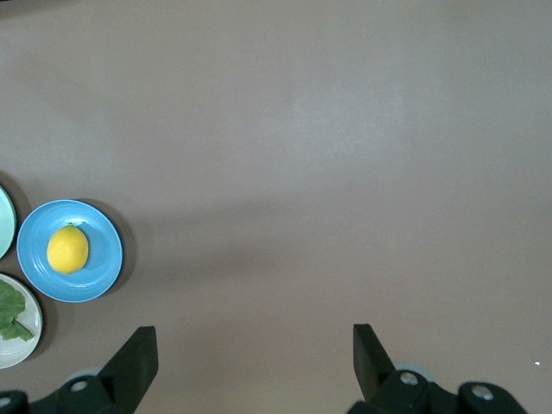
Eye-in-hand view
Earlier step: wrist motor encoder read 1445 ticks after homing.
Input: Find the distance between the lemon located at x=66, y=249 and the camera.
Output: 579 mm
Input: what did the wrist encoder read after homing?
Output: It read 1445 ticks.
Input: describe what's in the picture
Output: Black gripper fingers reach over a mostly bare grey-brown surface, with a few round plates at the left, one holding a yellow fruit and another some green leaf.
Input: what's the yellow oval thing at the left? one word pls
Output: Lemon
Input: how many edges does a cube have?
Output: 12 edges
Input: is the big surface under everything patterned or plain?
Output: plain, no obvious pattern
